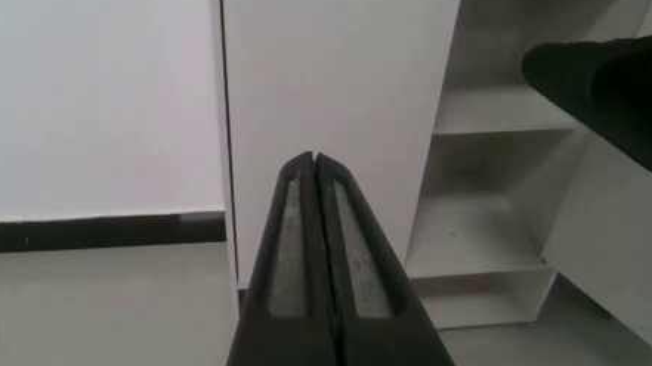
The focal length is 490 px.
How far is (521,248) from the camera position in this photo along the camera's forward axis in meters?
0.704

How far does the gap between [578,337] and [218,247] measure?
22.65 inches

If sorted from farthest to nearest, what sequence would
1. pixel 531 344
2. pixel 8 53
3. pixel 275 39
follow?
pixel 531 344 → pixel 8 53 → pixel 275 39

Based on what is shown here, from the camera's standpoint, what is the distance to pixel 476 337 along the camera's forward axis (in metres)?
0.731

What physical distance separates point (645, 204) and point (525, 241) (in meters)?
0.193

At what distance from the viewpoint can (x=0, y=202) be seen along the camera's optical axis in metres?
0.683

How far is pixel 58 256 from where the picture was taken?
727mm

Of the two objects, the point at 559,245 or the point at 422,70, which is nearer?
the point at 422,70

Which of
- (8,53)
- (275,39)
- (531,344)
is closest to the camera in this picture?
(275,39)

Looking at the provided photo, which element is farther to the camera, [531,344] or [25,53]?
[531,344]

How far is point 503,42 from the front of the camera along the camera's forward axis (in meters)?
0.718

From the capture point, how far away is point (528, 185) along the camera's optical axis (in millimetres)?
713

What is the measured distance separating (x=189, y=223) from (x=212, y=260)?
0.071 m

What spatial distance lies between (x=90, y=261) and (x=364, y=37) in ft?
1.846

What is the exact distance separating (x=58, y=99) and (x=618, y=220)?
28.39 inches

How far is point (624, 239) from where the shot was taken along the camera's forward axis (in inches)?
22.25

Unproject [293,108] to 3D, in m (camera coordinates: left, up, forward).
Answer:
(0.034, 0.073, 0.472)

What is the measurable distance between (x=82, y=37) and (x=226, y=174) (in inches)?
11.99

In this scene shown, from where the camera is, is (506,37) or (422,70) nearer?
(422,70)

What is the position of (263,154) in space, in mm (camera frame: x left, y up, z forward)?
(67, 30, 492)

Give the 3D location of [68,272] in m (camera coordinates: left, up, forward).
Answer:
(0.408, -0.142, 0.708)

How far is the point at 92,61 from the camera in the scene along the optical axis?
0.616 metres

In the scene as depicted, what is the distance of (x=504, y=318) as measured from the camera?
0.762 meters
